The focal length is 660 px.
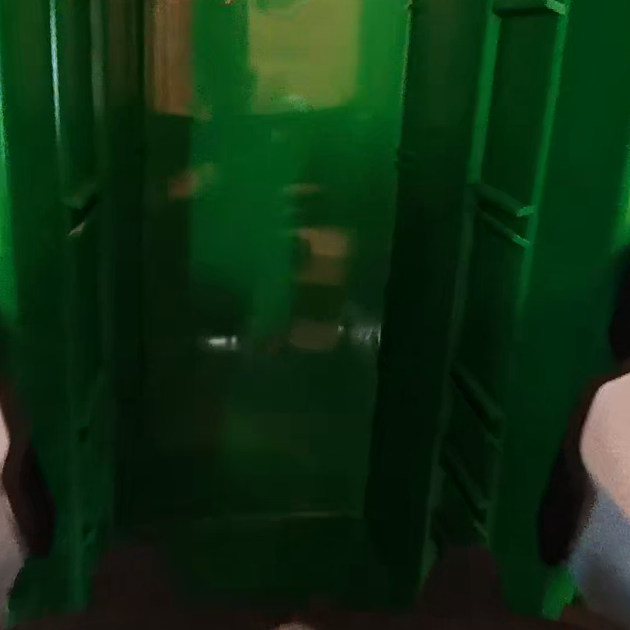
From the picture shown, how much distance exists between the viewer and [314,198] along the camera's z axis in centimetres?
19.0

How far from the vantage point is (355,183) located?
19.0 cm

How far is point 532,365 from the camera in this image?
5.51 inches

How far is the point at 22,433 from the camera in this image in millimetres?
74

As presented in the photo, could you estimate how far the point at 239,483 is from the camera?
0.222 meters

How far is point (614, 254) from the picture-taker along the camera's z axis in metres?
0.115

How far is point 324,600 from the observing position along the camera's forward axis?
219mm

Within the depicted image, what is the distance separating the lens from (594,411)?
3.08 inches
